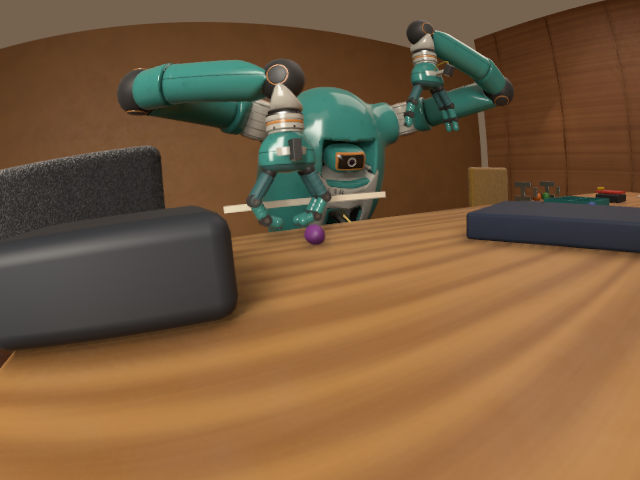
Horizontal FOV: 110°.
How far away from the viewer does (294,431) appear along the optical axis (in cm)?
10.1

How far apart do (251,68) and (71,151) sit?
12.090 feet

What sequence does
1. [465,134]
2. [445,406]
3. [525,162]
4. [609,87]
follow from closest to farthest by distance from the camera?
[445,406]
[609,87]
[525,162]
[465,134]

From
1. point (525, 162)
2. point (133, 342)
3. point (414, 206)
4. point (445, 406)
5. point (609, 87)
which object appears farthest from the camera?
point (414, 206)

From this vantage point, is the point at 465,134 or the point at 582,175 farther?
the point at 465,134

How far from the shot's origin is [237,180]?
3.798 meters

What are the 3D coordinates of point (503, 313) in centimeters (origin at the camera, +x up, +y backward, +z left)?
(-4.4, -17.6, -11.0)

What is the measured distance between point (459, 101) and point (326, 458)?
0.966 m

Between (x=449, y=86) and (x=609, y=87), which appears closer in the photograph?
(x=609, y=87)

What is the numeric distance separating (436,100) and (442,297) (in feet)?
2.219

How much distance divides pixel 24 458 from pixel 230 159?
3.916 m

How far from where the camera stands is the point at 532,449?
0.074m

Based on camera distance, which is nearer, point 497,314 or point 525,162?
point 497,314

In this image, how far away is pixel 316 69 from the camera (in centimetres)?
402.5

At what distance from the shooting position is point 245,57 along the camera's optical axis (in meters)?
3.606

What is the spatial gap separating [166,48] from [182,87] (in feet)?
12.220

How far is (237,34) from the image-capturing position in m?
3.510

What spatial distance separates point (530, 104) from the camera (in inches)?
140.12

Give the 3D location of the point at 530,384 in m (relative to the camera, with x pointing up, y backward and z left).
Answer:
(-0.058, -0.106, -0.085)

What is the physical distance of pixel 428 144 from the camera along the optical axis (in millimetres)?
4992

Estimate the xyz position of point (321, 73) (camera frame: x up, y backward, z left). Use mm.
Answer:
(2223, -4063, -20)

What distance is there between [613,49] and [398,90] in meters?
3.184

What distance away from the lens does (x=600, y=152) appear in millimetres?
2810
